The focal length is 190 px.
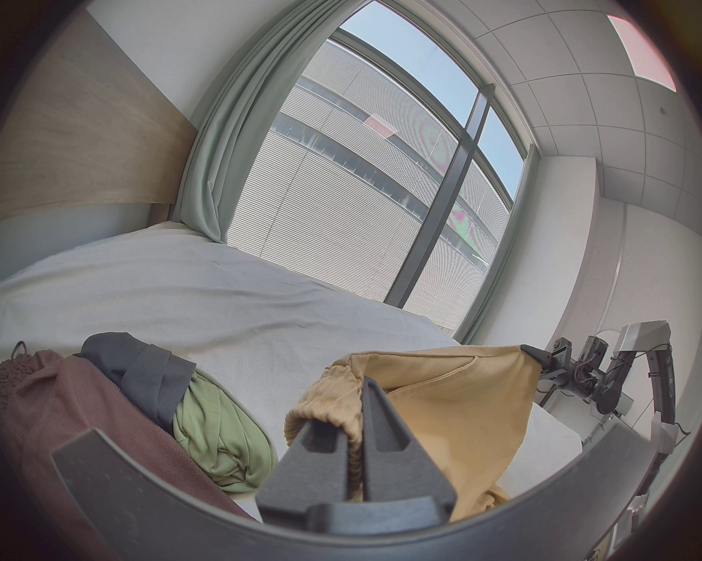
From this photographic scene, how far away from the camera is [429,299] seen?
163.5 centimetres

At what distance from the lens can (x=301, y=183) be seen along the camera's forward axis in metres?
1.015

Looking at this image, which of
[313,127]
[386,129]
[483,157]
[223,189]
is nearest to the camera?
[223,189]

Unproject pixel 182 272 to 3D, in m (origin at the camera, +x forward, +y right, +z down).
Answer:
(0.409, -0.459, -0.025)

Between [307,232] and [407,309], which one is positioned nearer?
[307,232]

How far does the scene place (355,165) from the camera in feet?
3.651

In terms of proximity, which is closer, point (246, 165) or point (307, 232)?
point (246, 165)

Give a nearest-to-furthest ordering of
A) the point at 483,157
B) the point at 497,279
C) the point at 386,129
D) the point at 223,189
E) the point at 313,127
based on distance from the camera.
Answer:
the point at 223,189 < the point at 313,127 < the point at 386,129 < the point at 483,157 < the point at 497,279

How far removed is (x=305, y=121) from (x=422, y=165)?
36.59 inches

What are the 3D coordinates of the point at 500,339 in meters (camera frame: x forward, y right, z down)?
(1.610, 1.565, 0.607)

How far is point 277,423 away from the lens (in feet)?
0.701

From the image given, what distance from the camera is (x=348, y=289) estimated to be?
1.394 meters

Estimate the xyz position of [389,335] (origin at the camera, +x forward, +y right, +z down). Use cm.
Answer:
(77.3, 16.2, 22.9)

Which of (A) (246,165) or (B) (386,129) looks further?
(B) (386,129)

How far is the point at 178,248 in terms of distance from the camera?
1.663 feet

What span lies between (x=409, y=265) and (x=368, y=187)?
685mm

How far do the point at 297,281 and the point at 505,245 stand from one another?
2090mm

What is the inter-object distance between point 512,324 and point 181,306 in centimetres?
239.4

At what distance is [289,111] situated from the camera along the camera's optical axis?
85.0cm

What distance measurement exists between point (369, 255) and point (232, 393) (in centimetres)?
123.9

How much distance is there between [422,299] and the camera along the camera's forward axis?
160.3 cm

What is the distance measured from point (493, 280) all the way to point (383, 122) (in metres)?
1.812

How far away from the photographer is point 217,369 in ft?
0.784
